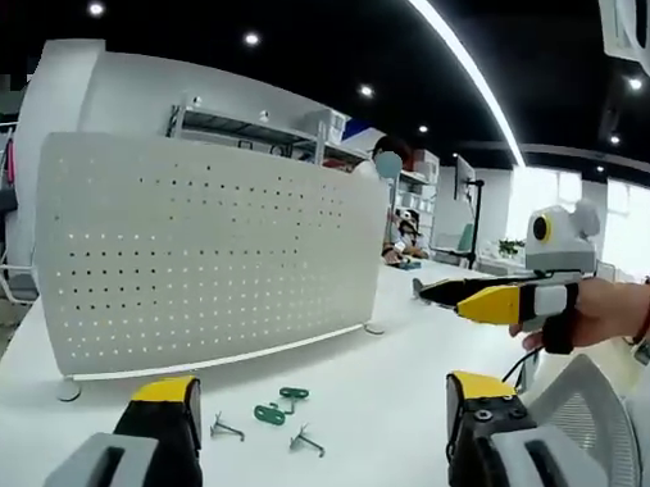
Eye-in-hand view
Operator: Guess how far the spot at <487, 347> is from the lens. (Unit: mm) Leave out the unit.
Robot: 579
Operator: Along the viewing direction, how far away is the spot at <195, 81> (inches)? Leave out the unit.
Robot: 90.0
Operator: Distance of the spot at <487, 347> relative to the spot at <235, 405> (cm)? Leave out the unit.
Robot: 61.3
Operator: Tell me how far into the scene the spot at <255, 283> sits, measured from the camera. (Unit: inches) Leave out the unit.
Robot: 18.1
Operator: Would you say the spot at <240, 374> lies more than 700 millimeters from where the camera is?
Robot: No.
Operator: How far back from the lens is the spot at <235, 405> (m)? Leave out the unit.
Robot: 0.329
